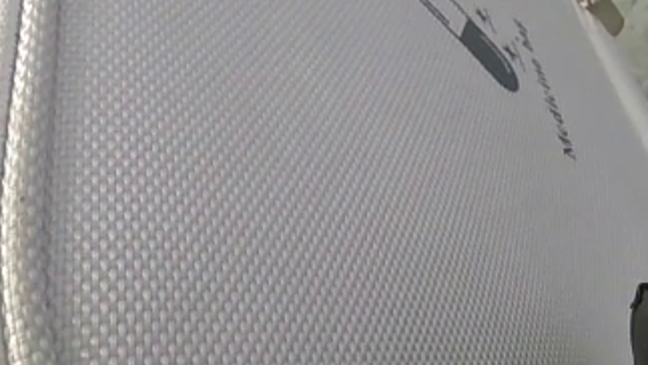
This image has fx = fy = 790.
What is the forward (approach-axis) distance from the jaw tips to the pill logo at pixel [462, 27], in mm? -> roughly 90 millimetres
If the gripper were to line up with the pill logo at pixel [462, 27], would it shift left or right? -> right
